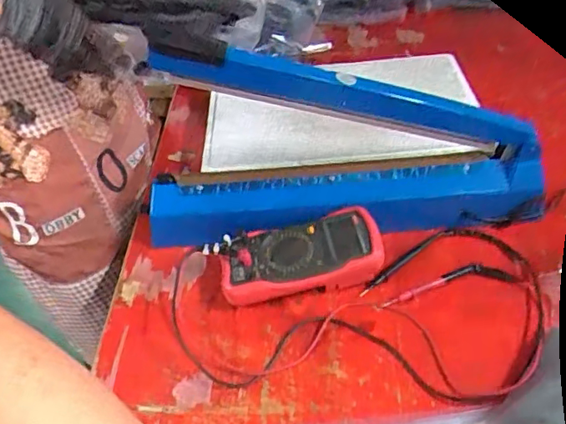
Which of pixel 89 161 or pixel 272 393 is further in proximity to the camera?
pixel 89 161

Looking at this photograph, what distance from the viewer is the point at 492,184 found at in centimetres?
68.1

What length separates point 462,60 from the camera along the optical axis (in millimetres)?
1206

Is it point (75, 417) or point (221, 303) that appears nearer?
point (75, 417)

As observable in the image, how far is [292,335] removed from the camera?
61.5 cm

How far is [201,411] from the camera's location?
1.855ft

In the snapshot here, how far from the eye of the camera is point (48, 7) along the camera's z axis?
0.57m

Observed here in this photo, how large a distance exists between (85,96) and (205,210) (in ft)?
0.72

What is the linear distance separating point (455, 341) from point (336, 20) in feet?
2.66

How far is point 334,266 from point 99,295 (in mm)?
365

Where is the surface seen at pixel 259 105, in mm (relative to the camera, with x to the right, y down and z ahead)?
(-35, -158, 797)

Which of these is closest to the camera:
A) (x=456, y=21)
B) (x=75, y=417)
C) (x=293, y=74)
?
(x=75, y=417)

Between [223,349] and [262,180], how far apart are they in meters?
0.22

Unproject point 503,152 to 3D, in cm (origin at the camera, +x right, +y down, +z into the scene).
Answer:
(28.0, -7.6, 68.1)

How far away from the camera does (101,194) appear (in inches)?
29.75

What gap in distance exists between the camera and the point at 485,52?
1.19 m

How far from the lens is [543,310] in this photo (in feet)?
2.00

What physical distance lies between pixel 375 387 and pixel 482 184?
11.58 inches

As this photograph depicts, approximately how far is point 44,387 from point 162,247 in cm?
46.2

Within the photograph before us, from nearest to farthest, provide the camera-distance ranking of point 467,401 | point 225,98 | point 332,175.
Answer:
point 467,401 → point 332,175 → point 225,98

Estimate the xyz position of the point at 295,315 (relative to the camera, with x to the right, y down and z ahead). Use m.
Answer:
(0.015, 0.123, 0.637)

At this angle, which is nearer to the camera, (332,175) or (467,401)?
(467,401)

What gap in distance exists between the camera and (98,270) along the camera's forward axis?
30.59 inches
